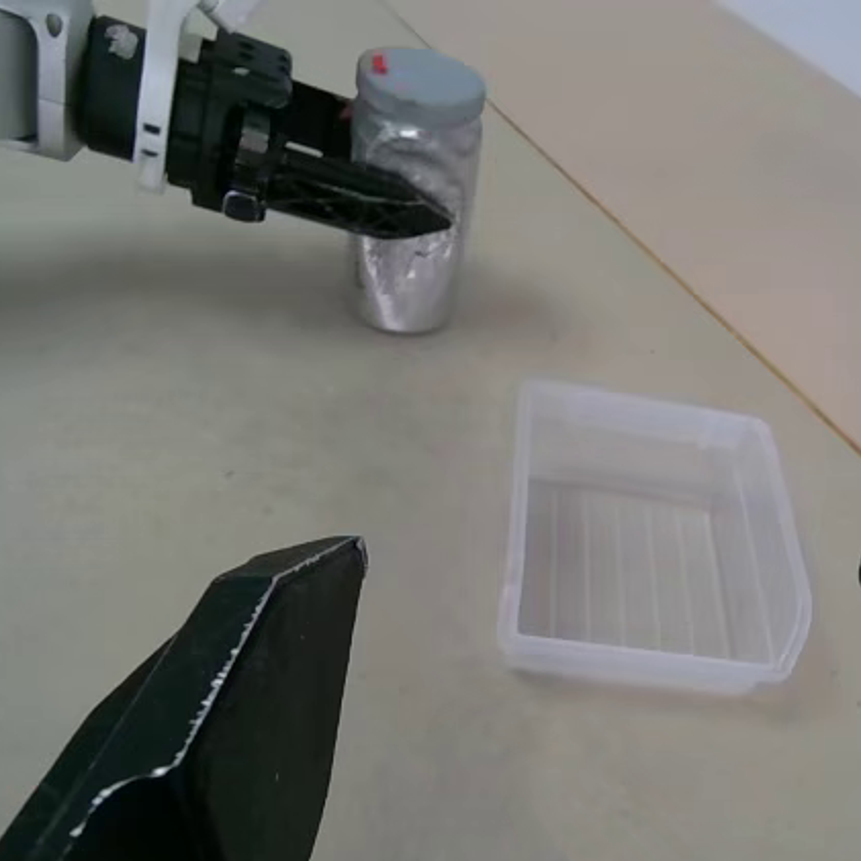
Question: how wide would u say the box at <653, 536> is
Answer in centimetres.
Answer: 10.4 cm

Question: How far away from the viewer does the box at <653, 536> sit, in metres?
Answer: 0.310 m

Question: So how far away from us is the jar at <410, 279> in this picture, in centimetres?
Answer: 33.8 cm

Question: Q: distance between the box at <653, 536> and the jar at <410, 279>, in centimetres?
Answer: 14.8 cm

